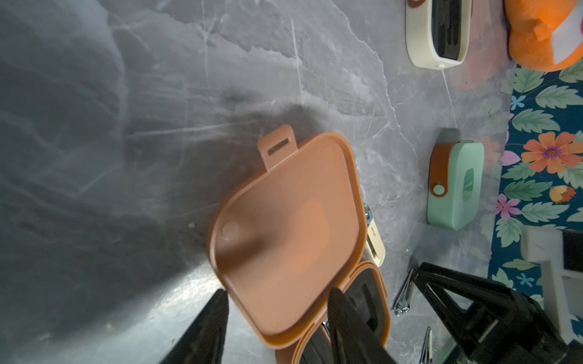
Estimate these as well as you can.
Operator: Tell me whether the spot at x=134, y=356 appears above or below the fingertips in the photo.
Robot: Below.
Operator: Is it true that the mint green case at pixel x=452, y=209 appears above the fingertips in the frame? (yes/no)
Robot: Yes.
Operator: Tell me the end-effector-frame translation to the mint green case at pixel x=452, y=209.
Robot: 211mm right, 51mm down, 147mm forward.
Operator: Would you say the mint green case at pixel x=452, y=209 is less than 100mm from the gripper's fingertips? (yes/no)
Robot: No.
